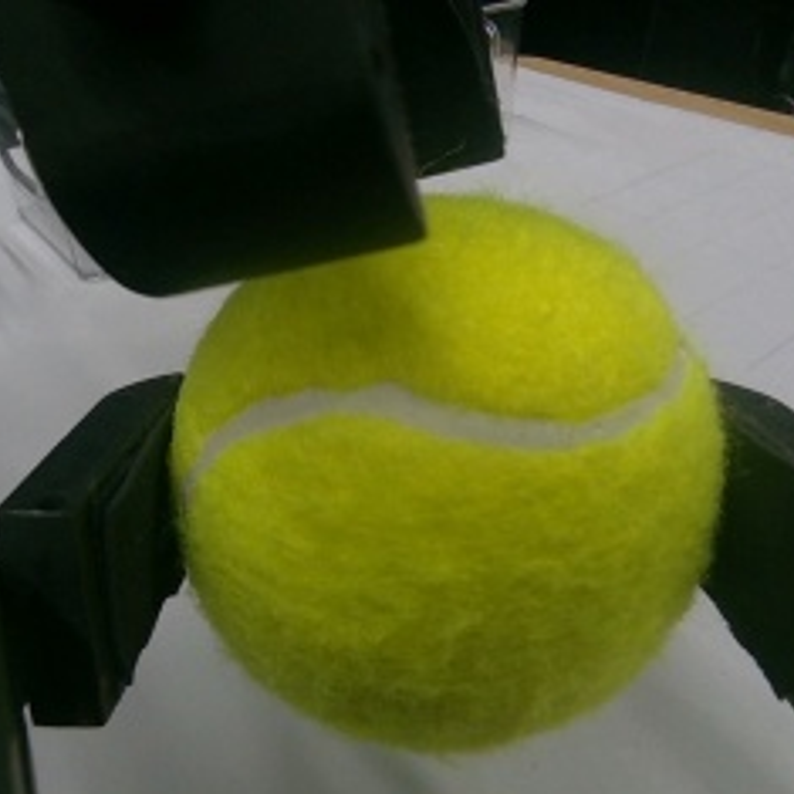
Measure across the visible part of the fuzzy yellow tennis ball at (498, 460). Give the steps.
Actual size ≈ 4.8 cm
Edges: (201, 595), (700, 370)
Size in pixels = √((700 - 201)² + (595 - 370)²) = 547 px
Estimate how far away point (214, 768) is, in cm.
14.3
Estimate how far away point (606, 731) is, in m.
0.146
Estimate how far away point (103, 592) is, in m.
0.064
